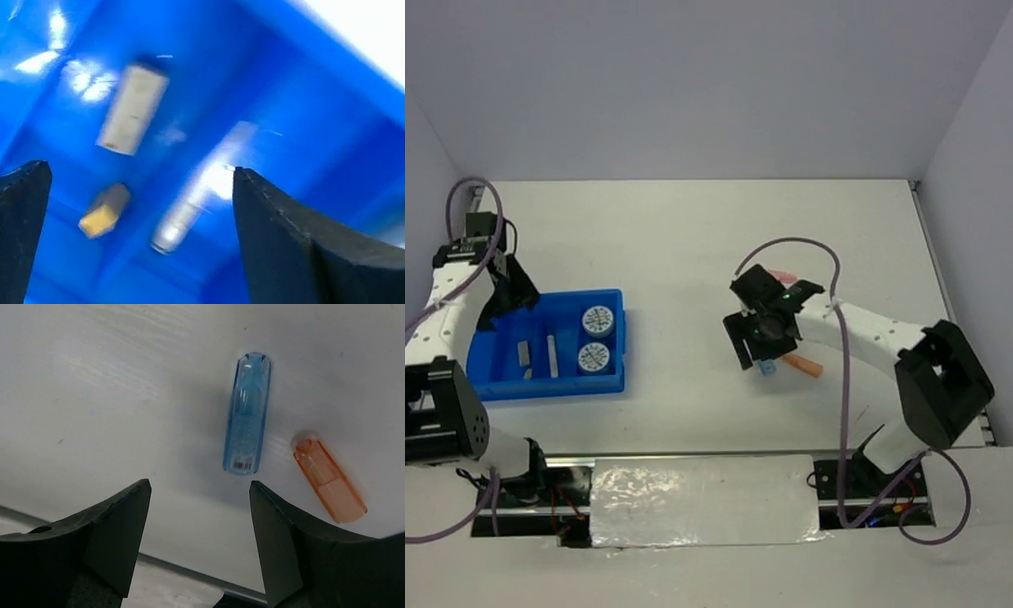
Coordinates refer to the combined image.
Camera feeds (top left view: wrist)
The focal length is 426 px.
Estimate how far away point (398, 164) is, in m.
0.209
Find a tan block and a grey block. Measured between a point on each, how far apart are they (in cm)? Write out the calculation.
Tan block: pixel (103, 210), depth: about 25.3 cm
Grey block: pixel (131, 109), depth: about 23.7 cm
Difference in the image plane: about 6.2 cm
Depth difference = 25.3 - 23.7 = 1.6 cm
Straight-line distance = sqrt(difference in the image plane^2 + depth difference^2) = sqrt(6.2^2 + 1.6^2) = 6.4 cm
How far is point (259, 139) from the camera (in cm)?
25.1
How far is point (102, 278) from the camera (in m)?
0.253
